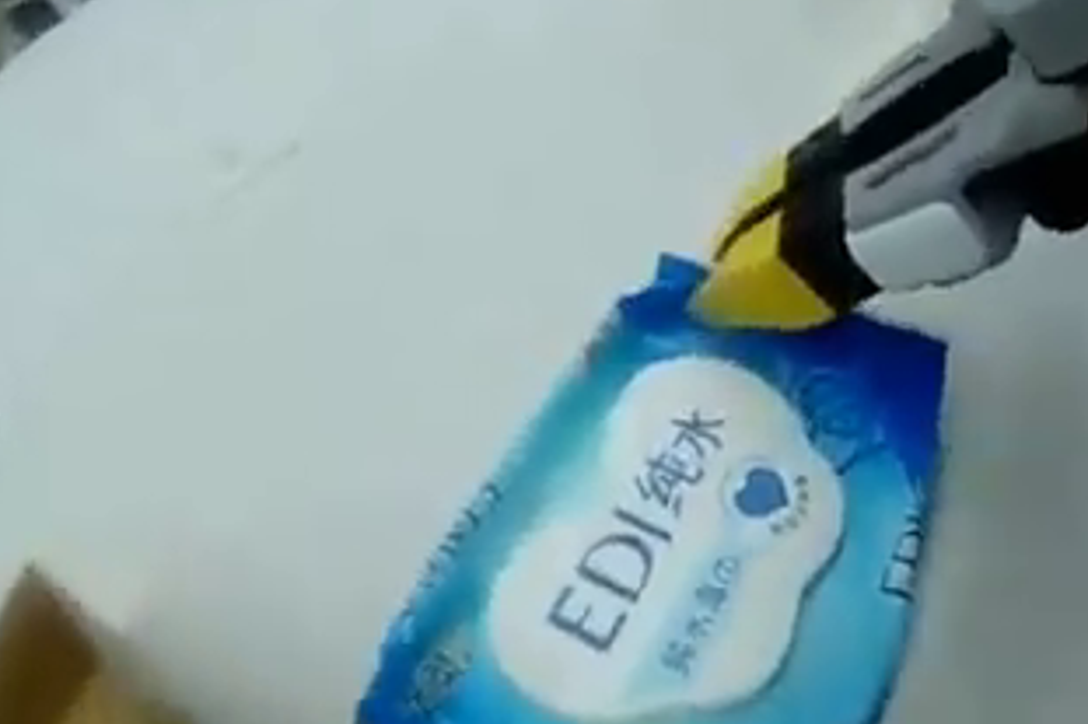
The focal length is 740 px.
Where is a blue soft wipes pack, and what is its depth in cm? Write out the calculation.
Position in the image: (666, 606)
Opposite edges: (509, 459), (892, 677)
Size in pixels = sqrt((892 - 509)^2 + (677 - 459)^2) = 441 px
Physical size: about 11.8 cm
Distance = focal length * physical size / size in pixels = 740 * 11.8 / 441 = 19.8 cm
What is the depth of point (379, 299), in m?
0.285
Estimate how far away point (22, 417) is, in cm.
27.0
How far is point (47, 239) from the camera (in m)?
0.338
